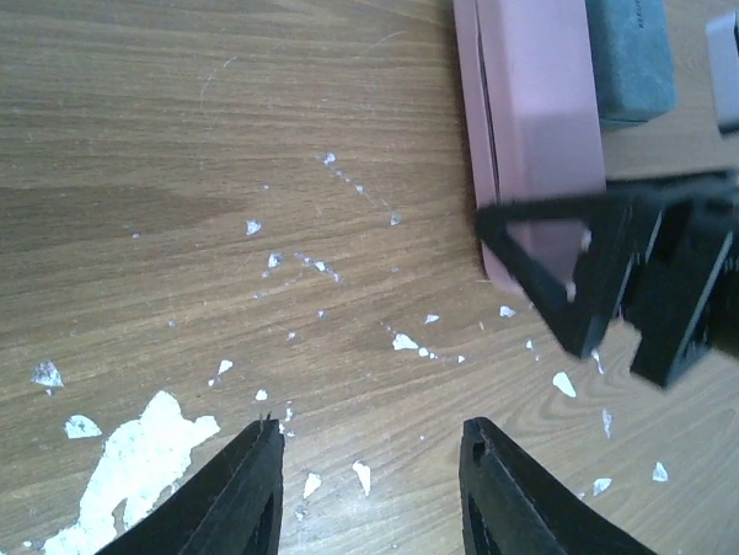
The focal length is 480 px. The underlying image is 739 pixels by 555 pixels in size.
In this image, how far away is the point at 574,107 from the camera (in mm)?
231

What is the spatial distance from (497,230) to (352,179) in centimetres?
7.1

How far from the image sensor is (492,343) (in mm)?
245

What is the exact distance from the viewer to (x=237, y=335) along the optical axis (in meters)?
0.18

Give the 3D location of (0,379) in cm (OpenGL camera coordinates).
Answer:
(-10.8, -3.0, -13.9)

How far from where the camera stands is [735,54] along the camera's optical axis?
6.10 inches

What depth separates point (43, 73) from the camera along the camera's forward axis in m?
0.15

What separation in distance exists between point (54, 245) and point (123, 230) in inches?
0.79

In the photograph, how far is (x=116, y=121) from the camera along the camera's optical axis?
159 millimetres

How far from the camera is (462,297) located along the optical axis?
23.6 cm

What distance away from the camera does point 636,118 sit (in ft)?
0.94

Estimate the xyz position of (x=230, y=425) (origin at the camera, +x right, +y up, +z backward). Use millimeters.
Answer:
(-50, -53, -173)

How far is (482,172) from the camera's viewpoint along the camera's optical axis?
227 mm

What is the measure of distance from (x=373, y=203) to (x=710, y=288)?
12.7 cm

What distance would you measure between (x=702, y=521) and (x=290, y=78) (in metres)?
0.41

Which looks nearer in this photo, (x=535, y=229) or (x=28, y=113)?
(x=28, y=113)

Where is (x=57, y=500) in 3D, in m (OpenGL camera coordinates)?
(-0.095, -0.067, -0.144)

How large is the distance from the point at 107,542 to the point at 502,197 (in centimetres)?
19.9

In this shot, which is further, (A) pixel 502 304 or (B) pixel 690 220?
(A) pixel 502 304

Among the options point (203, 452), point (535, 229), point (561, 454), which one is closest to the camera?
point (203, 452)

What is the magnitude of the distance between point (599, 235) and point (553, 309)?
37 millimetres

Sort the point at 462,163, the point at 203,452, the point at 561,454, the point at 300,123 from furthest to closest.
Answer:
1. the point at 561,454
2. the point at 462,163
3. the point at 300,123
4. the point at 203,452

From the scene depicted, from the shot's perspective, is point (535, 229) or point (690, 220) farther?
point (535, 229)
